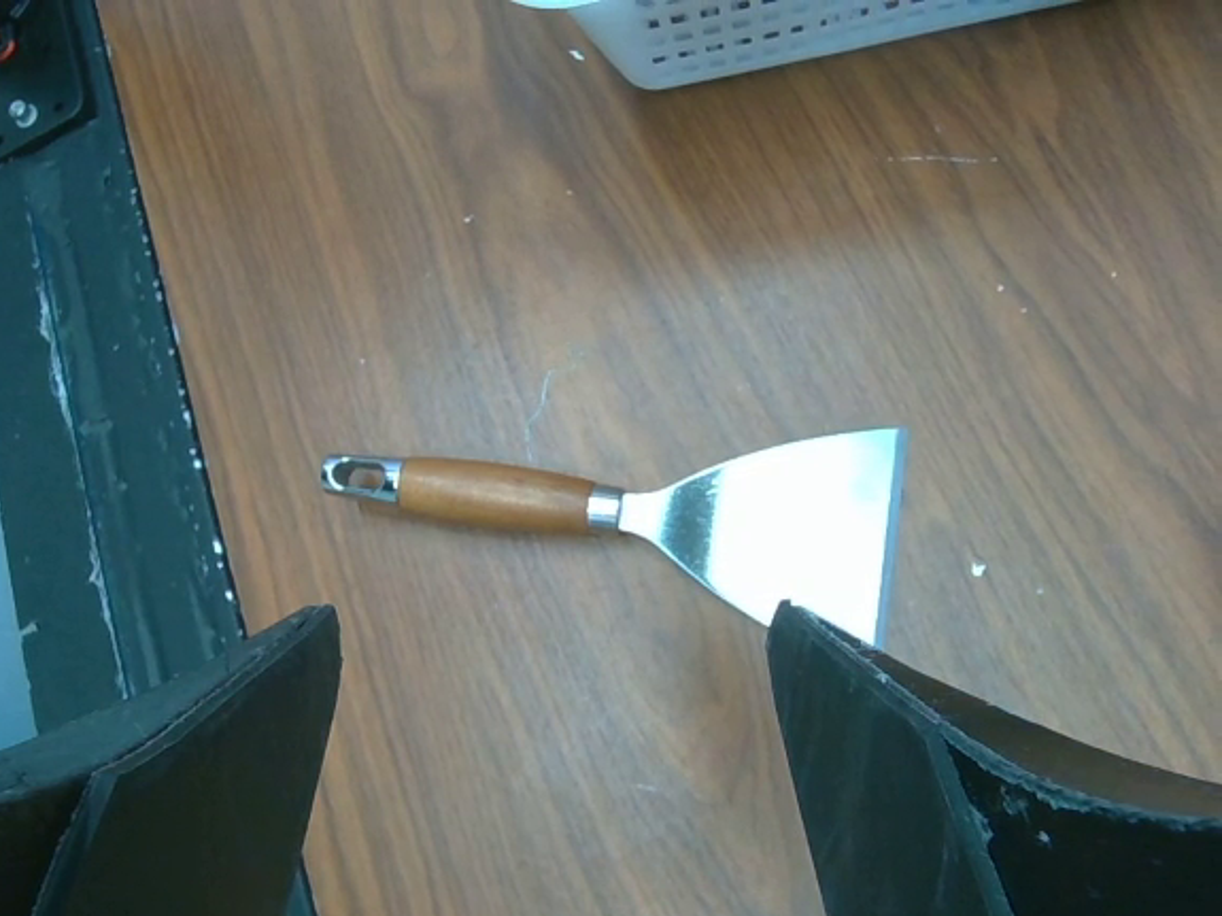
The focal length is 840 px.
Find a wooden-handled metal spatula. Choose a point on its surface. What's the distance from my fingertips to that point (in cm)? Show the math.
Where the fingertips would meet: at (550, 624), depth ≈ 14.9 cm
Wooden-handled metal spatula: at (770, 526), depth ≈ 31.1 cm
Forward = object depth − fingertip depth = 31.1 − 14.9 = 16.2 cm
Right of the fingertips ≈ 8.0 cm
Down from the fingertips ≈ -1.7 cm
Straight-line distance = √(forward² + right² + down²) = √(16.2² + 8.0² + (-1.7)²) = 18.1 cm
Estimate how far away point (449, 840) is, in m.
0.327
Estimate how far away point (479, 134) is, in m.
0.377
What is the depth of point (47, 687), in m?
0.383
